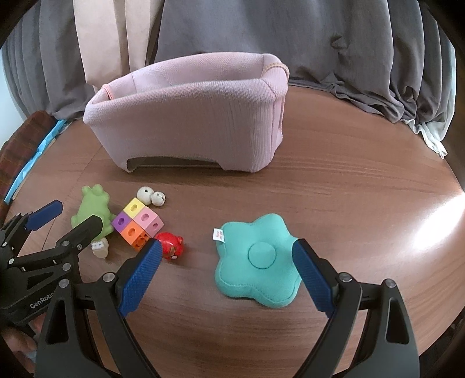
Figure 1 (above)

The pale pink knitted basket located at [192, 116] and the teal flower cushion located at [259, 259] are 12.3cm apart.
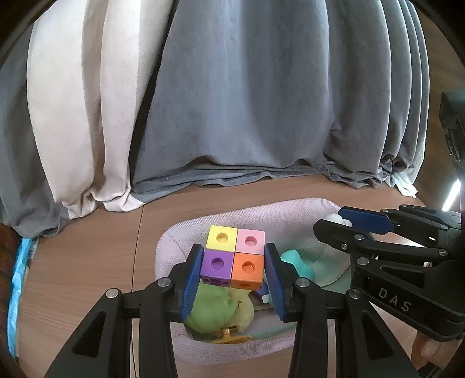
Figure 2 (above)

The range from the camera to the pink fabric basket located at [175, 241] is 17.5cm.
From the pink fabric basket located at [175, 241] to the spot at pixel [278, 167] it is 37.4cm.
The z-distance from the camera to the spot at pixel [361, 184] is 44.5cm.
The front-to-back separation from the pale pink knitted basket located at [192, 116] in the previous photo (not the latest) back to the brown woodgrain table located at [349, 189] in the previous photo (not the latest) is 4.3cm.
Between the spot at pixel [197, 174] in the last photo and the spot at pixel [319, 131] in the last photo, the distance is 31.7cm.
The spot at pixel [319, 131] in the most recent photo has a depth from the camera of 37.6cm.
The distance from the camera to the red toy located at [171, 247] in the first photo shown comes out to 12.4cm.
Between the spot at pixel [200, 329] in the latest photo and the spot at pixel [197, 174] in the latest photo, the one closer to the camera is the spot at pixel [200, 329] in the latest photo.
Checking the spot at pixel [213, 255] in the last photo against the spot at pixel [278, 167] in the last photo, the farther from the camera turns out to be the spot at pixel [278, 167] in the last photo.
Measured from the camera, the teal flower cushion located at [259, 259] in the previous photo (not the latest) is 12.0cm away.
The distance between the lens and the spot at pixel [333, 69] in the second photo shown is 29.9cm.
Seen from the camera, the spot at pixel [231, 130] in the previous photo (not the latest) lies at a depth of 15.0cm.
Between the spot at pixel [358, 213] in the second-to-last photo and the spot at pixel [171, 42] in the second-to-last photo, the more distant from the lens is the spot at pixel [171, 42] in the second-to-last photo.
